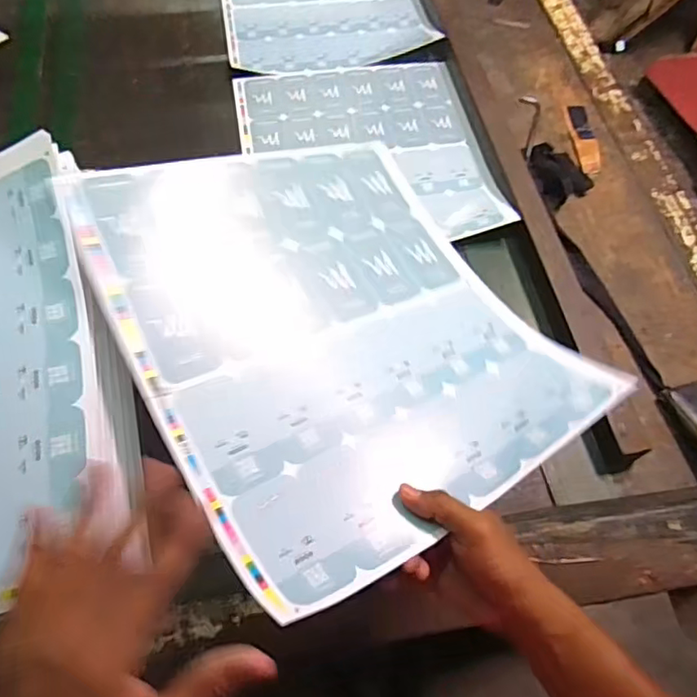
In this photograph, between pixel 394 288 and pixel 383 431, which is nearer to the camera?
pixel 383 431

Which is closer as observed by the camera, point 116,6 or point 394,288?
point 394,288

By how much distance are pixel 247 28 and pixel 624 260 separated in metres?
0.74

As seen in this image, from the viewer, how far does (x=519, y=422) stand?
1.603 feet

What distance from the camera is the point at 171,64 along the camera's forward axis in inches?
38.73

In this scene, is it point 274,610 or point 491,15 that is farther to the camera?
point 491,15

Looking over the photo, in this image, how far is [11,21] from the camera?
40.12 inches

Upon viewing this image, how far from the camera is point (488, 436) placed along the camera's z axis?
48.2 centimetres

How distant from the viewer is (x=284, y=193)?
56.9cm

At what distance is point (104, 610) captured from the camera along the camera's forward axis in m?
0.28

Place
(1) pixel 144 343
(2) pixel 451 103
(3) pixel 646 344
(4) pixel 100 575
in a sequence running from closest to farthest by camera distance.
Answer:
1. (4) pixel 100 575
2. (1) pixel 144 343
3. (3) pixel 646 344
4. (2) pixel 451 103

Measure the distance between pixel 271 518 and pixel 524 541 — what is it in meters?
0.32

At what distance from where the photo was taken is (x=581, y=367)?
52.3cm

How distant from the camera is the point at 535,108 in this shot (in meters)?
0.96

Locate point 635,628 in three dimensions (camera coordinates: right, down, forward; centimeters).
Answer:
(66.3, 65.1, 131.1)

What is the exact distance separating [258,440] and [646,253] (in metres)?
0.63

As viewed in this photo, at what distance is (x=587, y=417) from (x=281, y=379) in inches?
10.08

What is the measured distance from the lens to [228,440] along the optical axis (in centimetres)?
42.9

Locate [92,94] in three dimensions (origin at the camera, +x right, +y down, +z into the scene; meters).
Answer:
(-0.420, -0.415, 0.945)

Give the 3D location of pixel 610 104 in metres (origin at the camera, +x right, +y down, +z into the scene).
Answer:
(0.430, -0.397, 0.964)

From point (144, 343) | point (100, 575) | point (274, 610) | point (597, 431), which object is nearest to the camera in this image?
point (100, 575)

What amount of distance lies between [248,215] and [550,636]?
42.7 cm

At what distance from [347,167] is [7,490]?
44.6 cm
